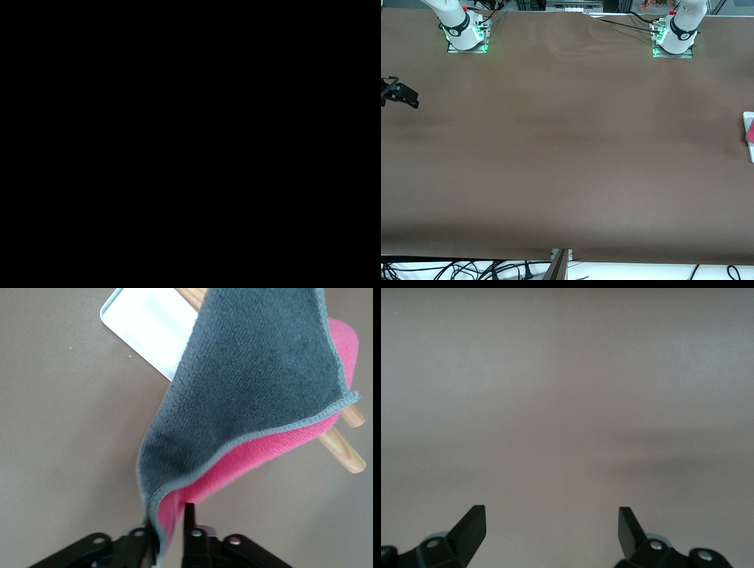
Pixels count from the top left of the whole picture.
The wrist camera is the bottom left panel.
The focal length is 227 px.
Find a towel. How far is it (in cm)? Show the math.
Pixel: (250, 376)
Edges: (137, 463), (326, 313)
Size in the image = sqrt((326 - 137)**2 + (463 - 313)**2) = 241 px
Real size ~ 15.0 cm
Distance from the camera = focal length * real size / size in the image = 227 * 15.0 / 241 = 14.1 cm
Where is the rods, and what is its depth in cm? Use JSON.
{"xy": [343, 451], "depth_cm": 16.7}
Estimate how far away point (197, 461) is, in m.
0.146
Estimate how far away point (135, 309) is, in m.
0.220
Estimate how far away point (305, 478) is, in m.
0.329
